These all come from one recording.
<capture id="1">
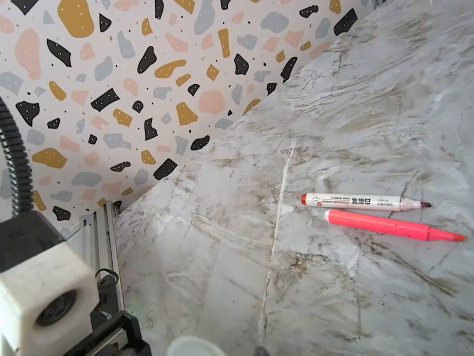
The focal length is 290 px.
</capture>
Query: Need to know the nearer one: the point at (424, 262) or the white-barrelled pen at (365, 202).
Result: The point at (424, 262)
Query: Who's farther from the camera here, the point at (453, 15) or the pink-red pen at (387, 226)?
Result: The point at (453, 15)
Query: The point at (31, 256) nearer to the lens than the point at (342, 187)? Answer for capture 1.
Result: Yes
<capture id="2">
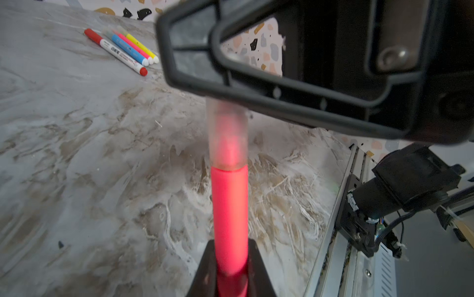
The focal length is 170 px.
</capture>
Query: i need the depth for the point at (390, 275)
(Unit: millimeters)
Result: 282 mm
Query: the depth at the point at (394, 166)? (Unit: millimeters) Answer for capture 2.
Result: 278 mm
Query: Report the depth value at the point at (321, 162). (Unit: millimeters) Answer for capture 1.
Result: 438 mm
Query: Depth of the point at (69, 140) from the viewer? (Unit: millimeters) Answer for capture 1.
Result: 548 mm
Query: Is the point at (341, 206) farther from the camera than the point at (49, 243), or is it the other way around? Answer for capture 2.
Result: The point at (341, 206)
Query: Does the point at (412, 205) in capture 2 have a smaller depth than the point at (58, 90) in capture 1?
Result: Yes
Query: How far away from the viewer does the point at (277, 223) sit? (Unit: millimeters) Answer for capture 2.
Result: 254 mm
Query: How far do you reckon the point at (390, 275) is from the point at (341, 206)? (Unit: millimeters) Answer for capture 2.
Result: 119 mm
